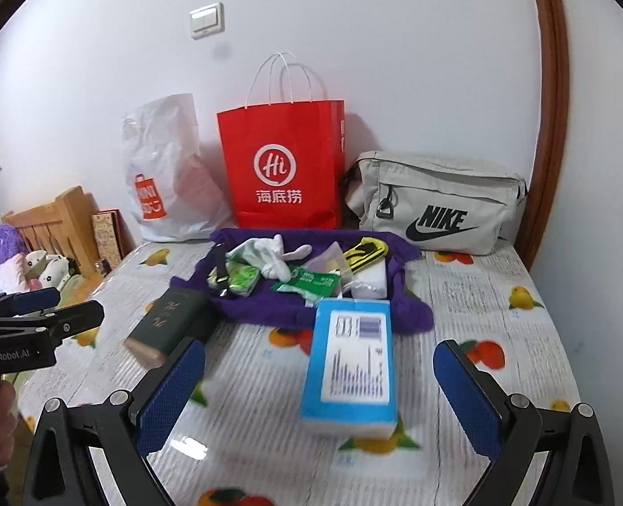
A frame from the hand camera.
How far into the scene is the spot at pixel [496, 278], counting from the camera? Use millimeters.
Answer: 428 millimeters.
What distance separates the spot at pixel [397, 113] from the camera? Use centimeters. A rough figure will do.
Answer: 52 centimeters.
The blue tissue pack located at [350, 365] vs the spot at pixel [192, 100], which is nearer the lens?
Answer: The blue tissue pack located at [350, 365].
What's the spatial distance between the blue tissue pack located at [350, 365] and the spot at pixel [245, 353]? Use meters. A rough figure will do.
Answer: 0.16 meters.
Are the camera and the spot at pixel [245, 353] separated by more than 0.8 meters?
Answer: No.
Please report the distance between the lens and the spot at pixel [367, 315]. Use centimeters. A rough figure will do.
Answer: 31 centimeters.
